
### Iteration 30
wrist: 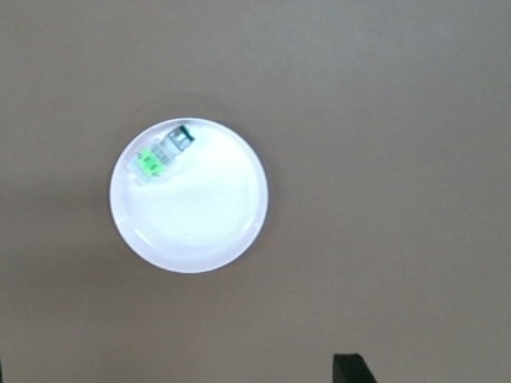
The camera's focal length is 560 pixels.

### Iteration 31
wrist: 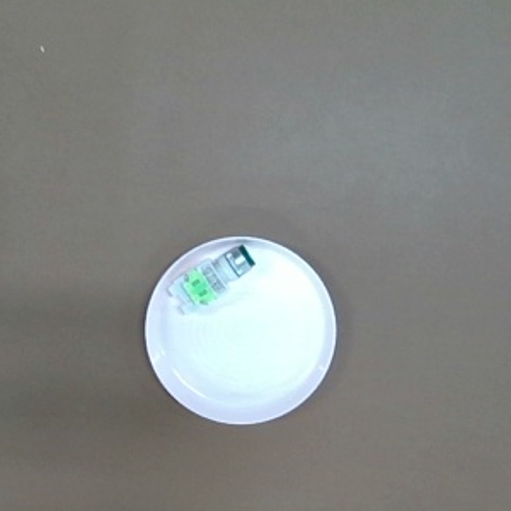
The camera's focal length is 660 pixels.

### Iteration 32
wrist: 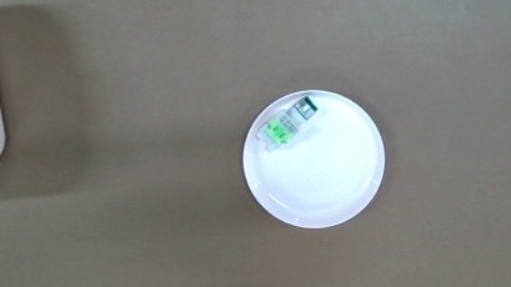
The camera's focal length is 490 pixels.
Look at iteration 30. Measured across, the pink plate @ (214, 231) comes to 7.3 inches.
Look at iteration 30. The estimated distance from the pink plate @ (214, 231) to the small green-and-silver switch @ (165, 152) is 4.5 inches.
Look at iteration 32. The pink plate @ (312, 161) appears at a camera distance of 25.6 inches.
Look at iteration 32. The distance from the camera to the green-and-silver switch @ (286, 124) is 24.3 inches.
